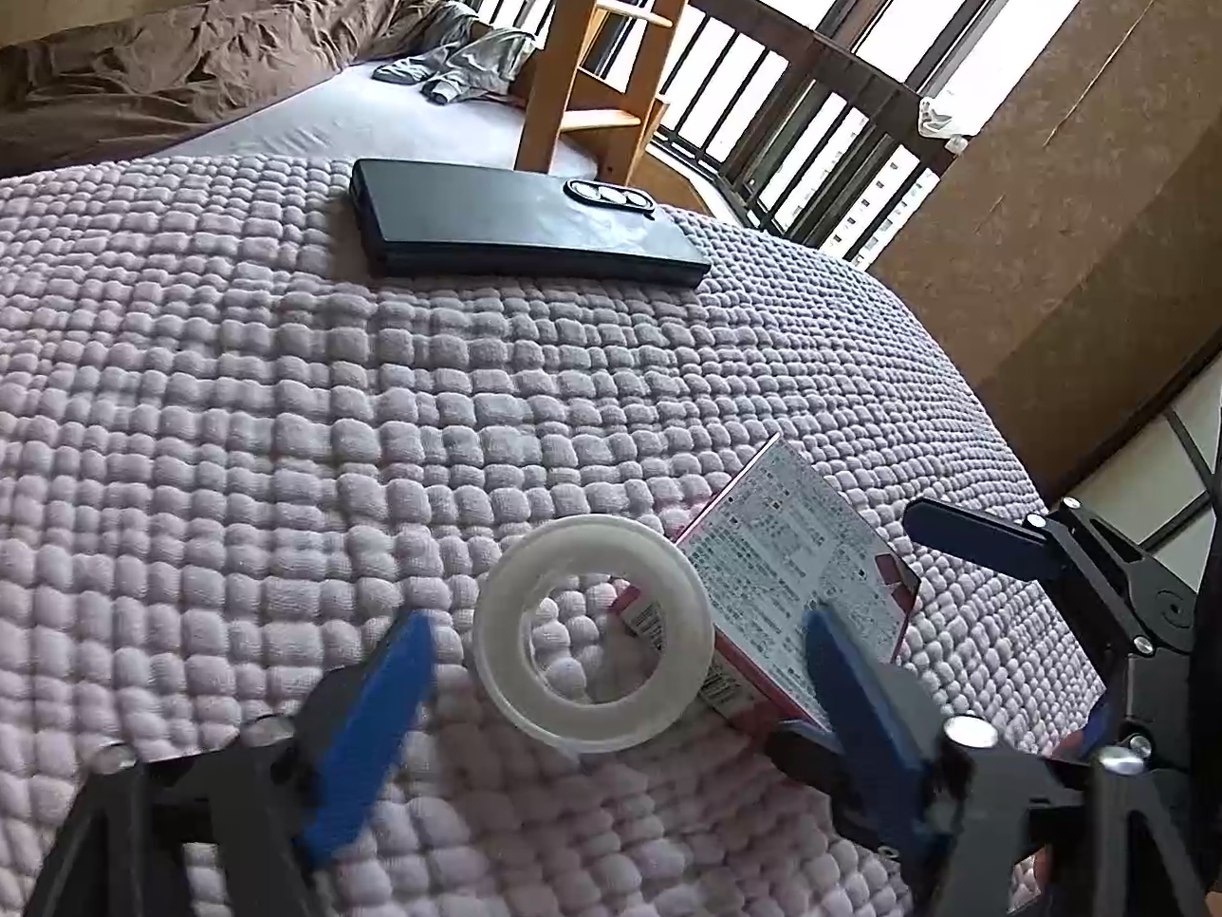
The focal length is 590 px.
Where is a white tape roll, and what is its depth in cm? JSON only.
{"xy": [580, 542], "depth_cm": 11.6}
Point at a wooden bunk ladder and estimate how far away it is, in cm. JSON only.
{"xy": [617, 110], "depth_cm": 121.5}
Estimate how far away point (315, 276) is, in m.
0.166
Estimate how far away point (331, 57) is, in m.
1.112
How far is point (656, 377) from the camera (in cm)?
21.1
